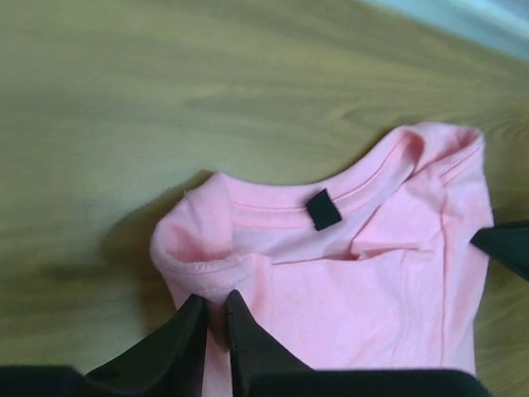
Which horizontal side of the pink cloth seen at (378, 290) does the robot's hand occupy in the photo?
left
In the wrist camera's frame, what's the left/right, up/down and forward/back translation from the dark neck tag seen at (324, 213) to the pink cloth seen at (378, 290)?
right 4.1 centimetres, down 4.4 centimetres and forward 3.3 centimetres
